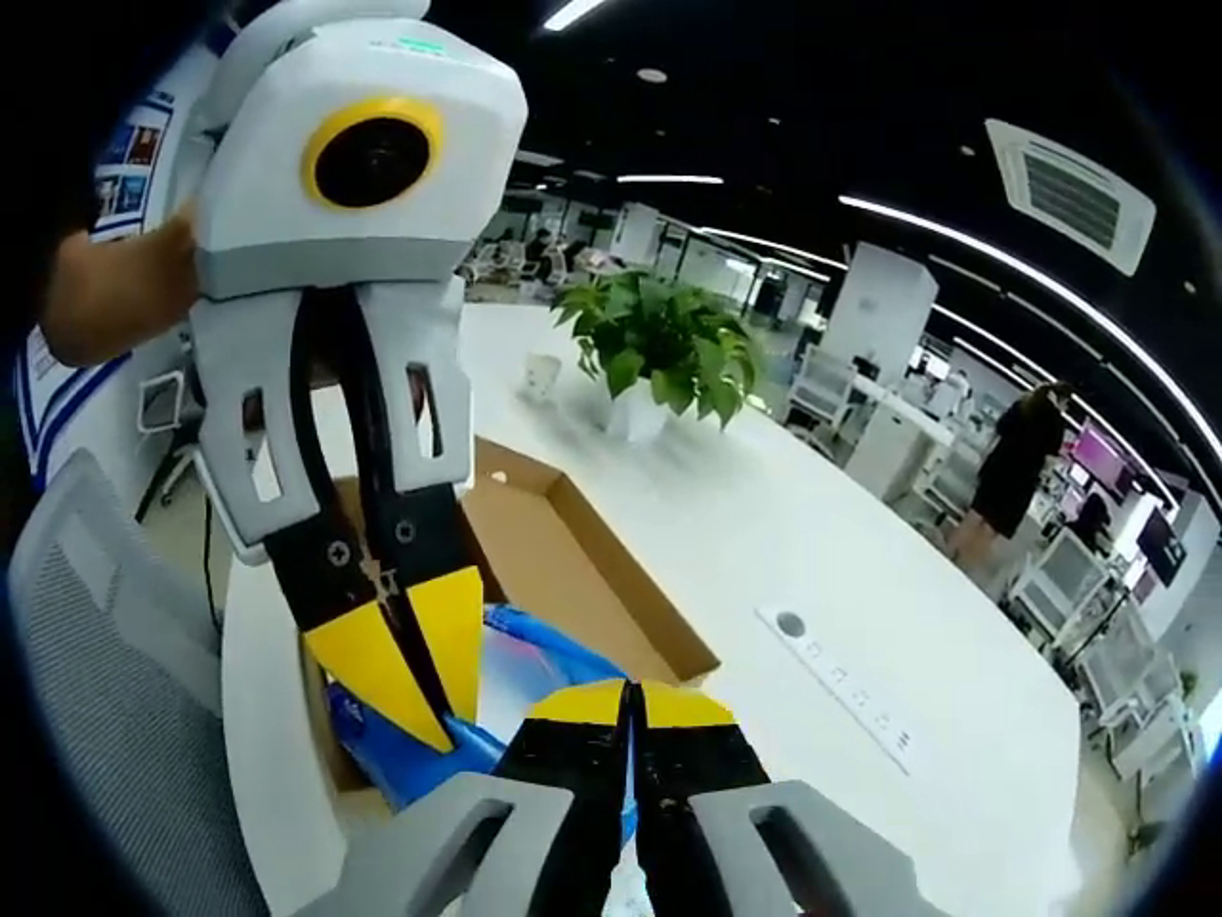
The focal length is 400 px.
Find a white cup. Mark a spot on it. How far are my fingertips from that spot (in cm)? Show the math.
Where the fingertips would meet: at (662, 656), depth ≈ 12.8 cm
White cup: at (541, 363), depth ≈ 75.1 cm
Ahead = object depth - fingertip depth = 75.1 - 12.8 = 62.3 cm
Right of the fingertips ≈ -18.3 cm
Down from the fingertips ≈ -30.5 cm
Straight-line distance = √(ahead² + right² + down²) = √(62.3² + (-18.3)² + (-30.5)²) = 71.7 cm
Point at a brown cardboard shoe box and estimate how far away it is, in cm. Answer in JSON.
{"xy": [548, 558], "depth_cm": 37.5}
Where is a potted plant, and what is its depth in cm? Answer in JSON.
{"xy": [669, 352], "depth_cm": 60.5}
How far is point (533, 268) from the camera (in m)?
5.112
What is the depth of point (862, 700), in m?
0.365
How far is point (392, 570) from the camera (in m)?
0.084
